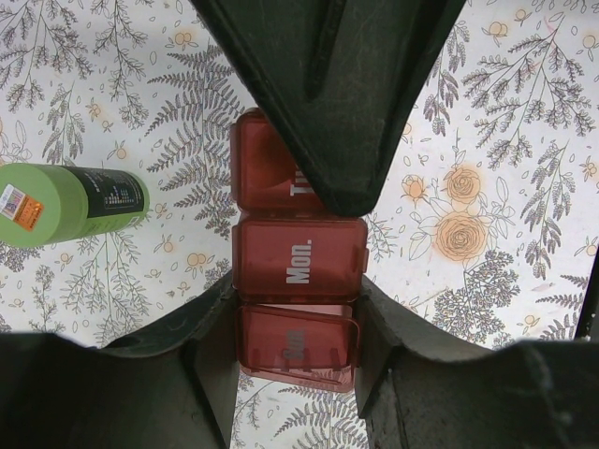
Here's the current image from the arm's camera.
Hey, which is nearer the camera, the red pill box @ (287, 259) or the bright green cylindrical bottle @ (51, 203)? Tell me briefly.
That would be the red pill box.
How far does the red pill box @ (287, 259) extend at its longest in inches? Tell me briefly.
Estimated 1.6 in.
